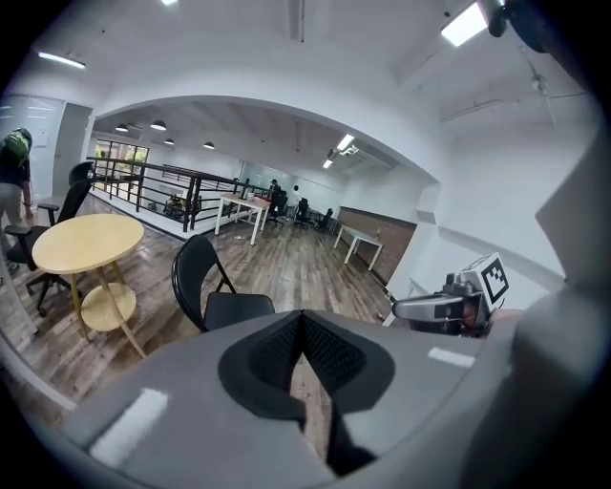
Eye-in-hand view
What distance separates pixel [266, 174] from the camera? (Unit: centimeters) Somewhere near 549.1 centimeters.
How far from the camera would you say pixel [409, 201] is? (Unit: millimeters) I'd say 2562 millimeters.
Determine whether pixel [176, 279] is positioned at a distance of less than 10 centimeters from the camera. no
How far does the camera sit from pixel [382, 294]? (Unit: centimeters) Somewhere near 234.6 centimeters.
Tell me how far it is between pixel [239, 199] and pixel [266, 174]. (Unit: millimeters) 3671 millimeters
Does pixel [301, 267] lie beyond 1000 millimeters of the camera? yes
